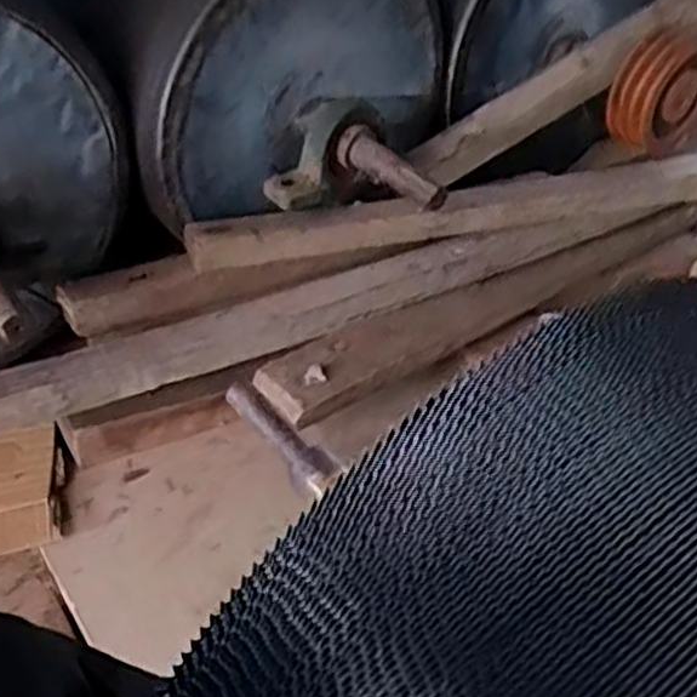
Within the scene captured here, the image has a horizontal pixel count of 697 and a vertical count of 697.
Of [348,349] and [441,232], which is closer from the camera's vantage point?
[348,349]

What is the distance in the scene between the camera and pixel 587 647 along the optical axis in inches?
12.70

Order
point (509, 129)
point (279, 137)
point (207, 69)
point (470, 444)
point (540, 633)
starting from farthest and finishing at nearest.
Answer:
1. point (509, 129)
2. point (279, 137)
3. point (207, 69)
4. point (470, 444)
5. point (540, 633)

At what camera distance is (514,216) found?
1.441 metres

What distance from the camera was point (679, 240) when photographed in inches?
70.80

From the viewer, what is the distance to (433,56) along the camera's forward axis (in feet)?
4.793

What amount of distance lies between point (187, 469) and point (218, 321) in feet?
0.750

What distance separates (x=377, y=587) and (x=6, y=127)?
0.984m

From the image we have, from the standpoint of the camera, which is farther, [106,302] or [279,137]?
[279,137]

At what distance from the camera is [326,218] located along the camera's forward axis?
4.407 feet

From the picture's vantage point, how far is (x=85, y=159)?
120.3 cm

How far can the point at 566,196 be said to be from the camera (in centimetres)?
149.1

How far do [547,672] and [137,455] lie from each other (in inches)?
39.89

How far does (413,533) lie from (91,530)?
88.1 cm

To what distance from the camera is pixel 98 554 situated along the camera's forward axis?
1.105m

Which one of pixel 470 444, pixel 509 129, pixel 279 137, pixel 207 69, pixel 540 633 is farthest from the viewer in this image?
pixel 509 129

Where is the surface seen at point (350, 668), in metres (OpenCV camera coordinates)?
(0.001, 0.132, 0.337)

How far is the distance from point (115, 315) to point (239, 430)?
265 millimetres

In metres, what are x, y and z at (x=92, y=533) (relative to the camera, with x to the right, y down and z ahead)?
(-0.355, 0.257, 1.124)

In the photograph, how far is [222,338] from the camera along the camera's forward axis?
1218 millimetres

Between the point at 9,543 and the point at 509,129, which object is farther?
the point at 509,129

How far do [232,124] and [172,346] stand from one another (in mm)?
360

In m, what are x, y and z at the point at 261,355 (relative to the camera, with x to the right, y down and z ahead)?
(-0.130, 0.011, 1.229)
